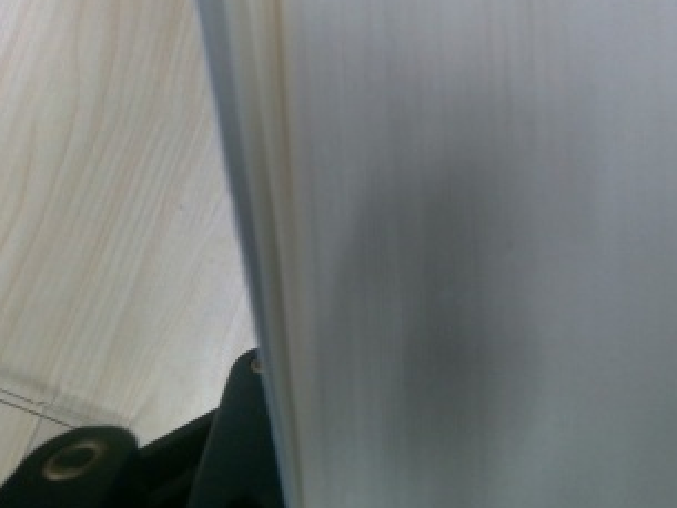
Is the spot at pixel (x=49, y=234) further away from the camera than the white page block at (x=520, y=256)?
Yes.
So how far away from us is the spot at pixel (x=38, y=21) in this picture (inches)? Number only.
11.6
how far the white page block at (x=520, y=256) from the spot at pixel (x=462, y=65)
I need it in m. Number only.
0.024
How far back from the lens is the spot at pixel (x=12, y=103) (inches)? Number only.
11.5
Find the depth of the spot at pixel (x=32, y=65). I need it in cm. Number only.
29.4
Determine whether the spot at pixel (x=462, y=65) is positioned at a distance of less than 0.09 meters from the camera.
Yes.
